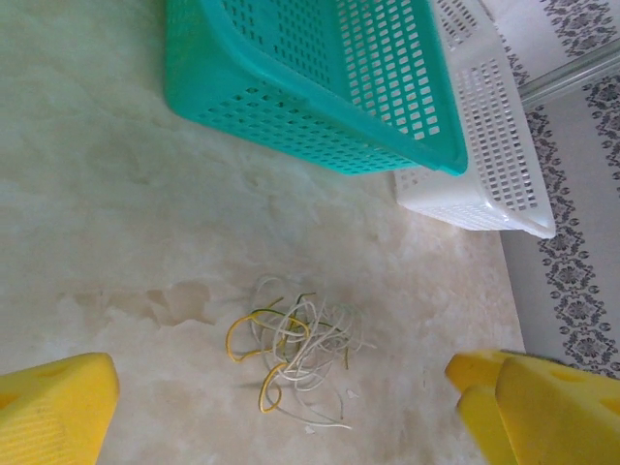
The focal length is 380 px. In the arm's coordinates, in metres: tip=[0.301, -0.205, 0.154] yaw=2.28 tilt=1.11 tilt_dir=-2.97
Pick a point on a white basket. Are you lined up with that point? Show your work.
White basket: at (482, 201)
Going straight down, the gripper lands at: (99, 387)
Error right in the picture ≈ 0.252 m
Error up in the picture ≈ 0.161 m
Picture right, in the arm's axes = (cos(yaw), sin(yaw)) = (cos(2.28), sin(2.28)) = (-0.651, 0.759)
Picture up, in the arm's axes = (-sin(yaw), cos(yaw)) = (-0.759, -0.651)
Move = error right · picture right + error up · picture up = 0.252 · (-0.651, 0.759) + 0.161 · (-0.759, -0.651) = (-0.286, 0.086) m
Target = tip + move = (0.301, -0.205) + (-0.286, 0.086) = (0.015, -0.119) m
Length of the move = √((-0.286)² + 0.086²) = 0.299 m
Lined up (within 0.02 m)? 0.299 ≥ 0.02, so no
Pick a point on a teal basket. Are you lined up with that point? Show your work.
Teal basket: at (336, 84)
Going straight down, the gripper lands at: (99, 387)
Error right in the picture ≈ 0.168 m
Error up in the picture ≈ 0.305 m
Picture right, in the arm's axes = (cos(yaw), sin(yaw)) = (cos(2.28), sin(2.28)) = (-0.651, 0.759)
Picture up, in the arm's axes = (-sin(yaw), cos(yaw)) = (-0.759, -0.651)
Move = error right · picture right + error up · picture up = 0.168 · (-0.651, 0.759) + 0.305 · (-0.759, -0.651) = (-0.341, -0.071) m
Target = tip + move = (0.301, -0.205) + (-0.341, -0.071) = (-0.040, -0.276) m
Length of the move = √((-0.341)² + (-0.071)²) = 0.348 m
Lined up (within 0.02 m)? 0.348 ≥ 0.02, so no
